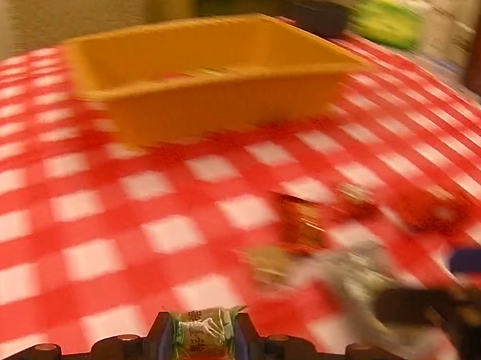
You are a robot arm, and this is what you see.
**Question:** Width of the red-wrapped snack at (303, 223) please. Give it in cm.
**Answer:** 2.7 cm.

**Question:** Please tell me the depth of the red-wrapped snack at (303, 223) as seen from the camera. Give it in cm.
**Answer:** 23.2 cm.

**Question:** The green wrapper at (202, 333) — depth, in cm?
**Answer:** 14.0 cm.

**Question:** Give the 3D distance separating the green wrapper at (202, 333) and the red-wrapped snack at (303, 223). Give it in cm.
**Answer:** 12.0 cm.

